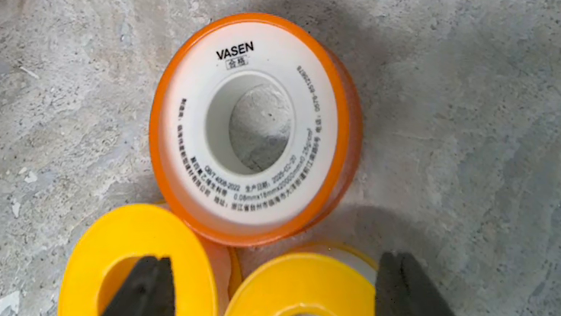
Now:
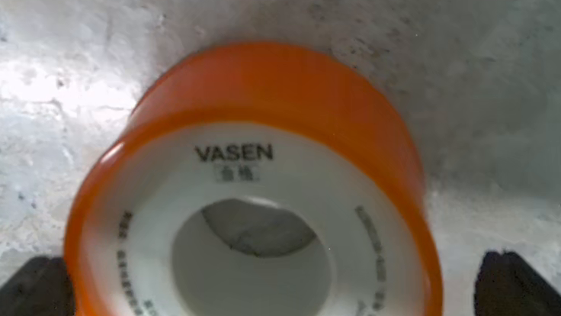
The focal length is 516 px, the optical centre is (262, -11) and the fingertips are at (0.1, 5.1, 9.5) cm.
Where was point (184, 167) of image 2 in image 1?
[211, 64]
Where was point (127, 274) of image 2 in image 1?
[182, 140]
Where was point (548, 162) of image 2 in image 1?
[431, 75]
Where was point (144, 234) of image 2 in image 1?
[191, 111]
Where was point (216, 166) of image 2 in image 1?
[227, 61]
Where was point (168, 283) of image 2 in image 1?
[204, 142]
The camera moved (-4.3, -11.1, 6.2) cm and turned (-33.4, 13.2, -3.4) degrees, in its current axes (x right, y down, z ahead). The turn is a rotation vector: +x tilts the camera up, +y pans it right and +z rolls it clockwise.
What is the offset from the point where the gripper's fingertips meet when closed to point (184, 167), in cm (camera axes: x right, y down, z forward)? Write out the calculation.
Match in image 1: (211, 64)
Lens distortion: small
Without the rotation = (211, 64) rotated by (33.4, -13.2, 3.4) degrees = (76, -267)
Parallax in y = -267 - 167 = -434 px
Pixels from centre = -267 - (-11) = -256 px
Depth = (focal length · move down - pixels from centre · move ahead) / parallax = (516 · (-11.1) - (-256) · 6.2) / (-434) = (-5727.6 - (-1587.2)) / (-434) = -4140.4 / (-434) = 9.5 cm
Right of the camera ≈ -1.5 cm
Down from the camera ≈ 3.1 cm
From the fingertips = (right, down, depth) - fingertips = (-1.5, 3.1, 9.5) - (0.1, 5.1, 9.5) = (-1.6, -2.0, 0.0) cm
Between the fingers? maybe
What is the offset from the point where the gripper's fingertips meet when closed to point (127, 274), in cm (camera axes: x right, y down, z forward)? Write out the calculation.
Match in image 1: (182, 140)
Lens distortion: small
Without the rotation = (182, 140) rotated by (33.4, -13.2, 3.4) degrees = (49, -181)
Parallax in y = -181 - 274 = -455 px
Pixels from centre = -181 - (-11) = -170 px
Depth = (focal length · move down - pixels from centre · move ahead) / parallax = (516 · (-11.1) - (-170) · 6.2) / (-455) = (-5727.6 - (-1054)) / (-455) = -4673.6 / (-455) = 10.3 cm
Right of the camera ≈ -2.7 cm
Down from the camera ≈ 5.3 cm
From the fingertips = (right, down, depth) - fingertips = (-2.7, 5.3, 10.3) - (0.1, 5.1, 9.5) = (-2.8, 0.2, 0.8) cm
Between the fingers? maybe
